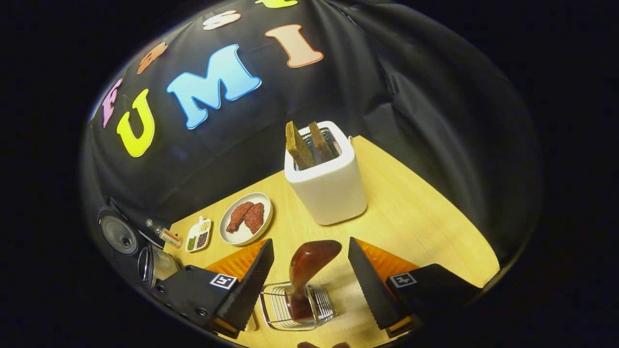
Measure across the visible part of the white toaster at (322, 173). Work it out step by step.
Actual span ≈ 11.2 cm
Edges: (290, 184), (356, 162)
Span in pixels = √((356 - 290)² + (184 - 162)²) = 70 px
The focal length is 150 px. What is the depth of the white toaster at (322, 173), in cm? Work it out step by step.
Depth = focal length · actual span / span in pixels = 150 · 11.2 / 70 = 24.0 cm
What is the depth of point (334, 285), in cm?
20.7
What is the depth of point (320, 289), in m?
0.192
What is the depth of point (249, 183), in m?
0.666
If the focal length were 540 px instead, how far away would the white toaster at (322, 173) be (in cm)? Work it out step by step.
Depth = focal length · actual span / span in pixels = 540 · 11.2 / 70 = 86.4 cm
